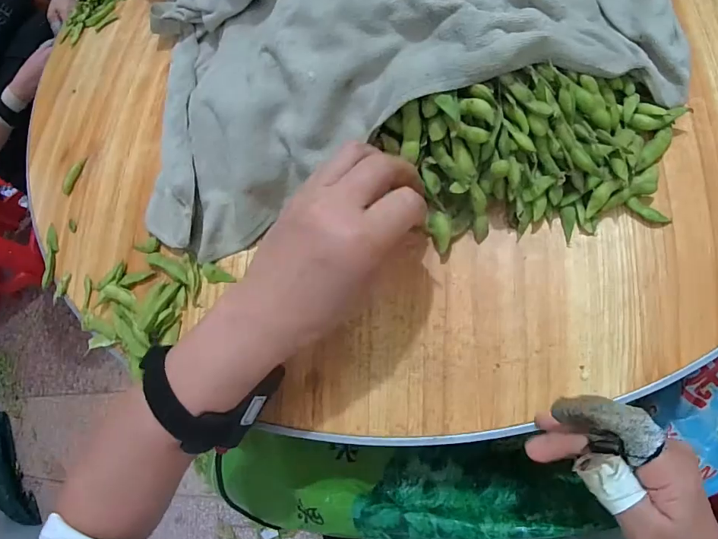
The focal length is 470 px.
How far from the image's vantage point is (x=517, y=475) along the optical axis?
0.39 metres

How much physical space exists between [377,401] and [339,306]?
10.5cm

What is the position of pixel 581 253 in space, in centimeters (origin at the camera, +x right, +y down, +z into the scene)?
(15.2, -1.2, 29.6)

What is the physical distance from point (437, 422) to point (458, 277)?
0.327 feet

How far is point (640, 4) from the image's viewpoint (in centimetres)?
30.0

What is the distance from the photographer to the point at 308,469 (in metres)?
0.40

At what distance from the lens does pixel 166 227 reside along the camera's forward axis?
38.5cm

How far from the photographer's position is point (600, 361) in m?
0.28

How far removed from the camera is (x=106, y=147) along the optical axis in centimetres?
45.2

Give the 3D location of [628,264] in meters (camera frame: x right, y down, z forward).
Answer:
(0.185, -0.006, 0.284)

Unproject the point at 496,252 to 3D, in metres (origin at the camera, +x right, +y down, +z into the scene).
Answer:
(0.094, -0.012, 0.313)

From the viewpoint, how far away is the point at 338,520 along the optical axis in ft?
1.13

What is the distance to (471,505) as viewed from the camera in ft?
1.20

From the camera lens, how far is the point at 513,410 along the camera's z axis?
11.19 inches
